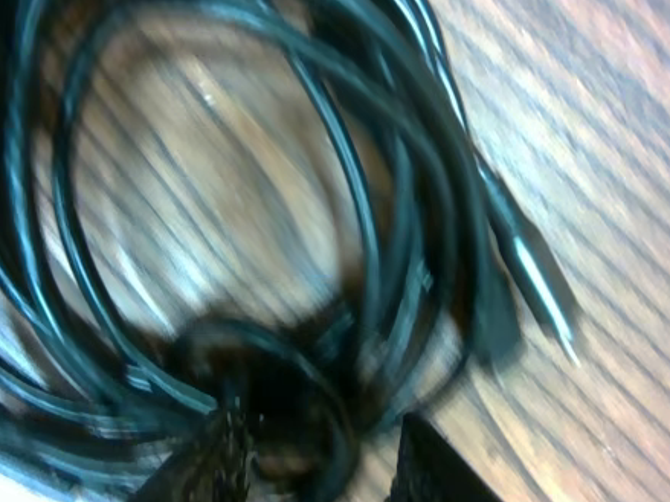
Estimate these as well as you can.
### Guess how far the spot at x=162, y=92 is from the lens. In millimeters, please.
Approximately 113 millimeters

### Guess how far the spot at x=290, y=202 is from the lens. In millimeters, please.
Approximately 117 millimeters

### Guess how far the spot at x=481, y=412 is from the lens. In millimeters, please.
Approximately 127 millimeters

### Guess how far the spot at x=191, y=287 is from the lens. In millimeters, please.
Approximately 117 millimeters

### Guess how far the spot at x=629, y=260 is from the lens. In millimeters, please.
Approximately 128 millimeters

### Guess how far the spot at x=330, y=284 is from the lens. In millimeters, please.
Approximately 120 millimeters

